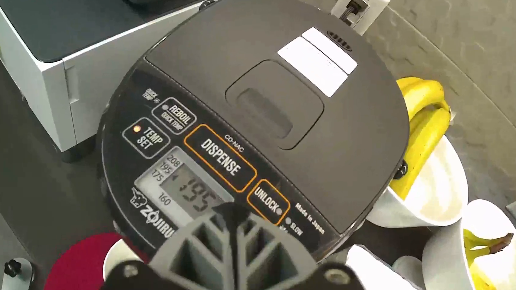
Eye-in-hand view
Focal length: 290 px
How wide does the hand have to open to take the orange-outlined DISPENSE button at (228,164), in inches? Format: JSON
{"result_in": 0.7}
how long is the orange-outlined DISPENSE button at (228,164) actually, not in the image
Measure in inches. Format: JSON
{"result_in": 1.8}
depth from camera for the orange-outlined DISPENSE button at (228,164)
Measure in inches. Format: JSON
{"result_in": 6.5}
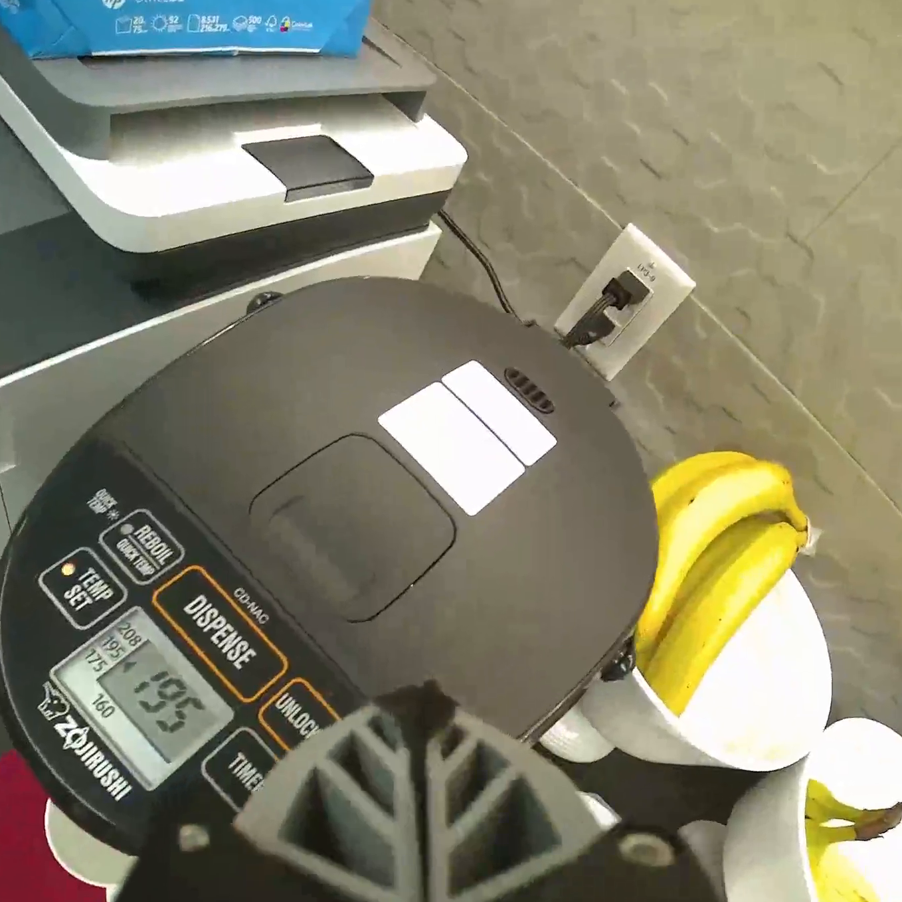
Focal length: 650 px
depth from camera for the orange-outlined DISPENSE button at (196,608)
Measure in inches. Format: JSON
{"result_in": 7.6}
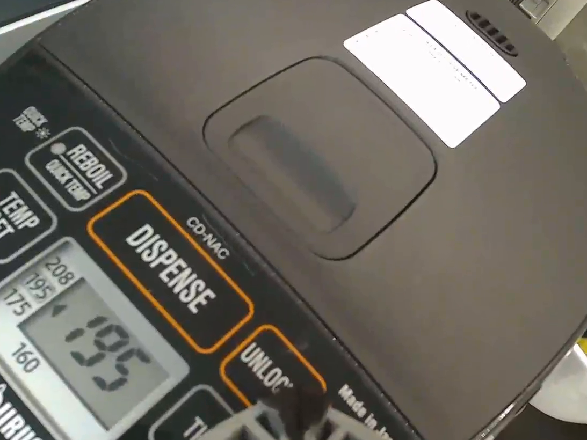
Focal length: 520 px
depth from camera for the orange-outlined DISPENSE button at (154,251)
Measure in inches. Format: JSON
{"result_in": 5.0}
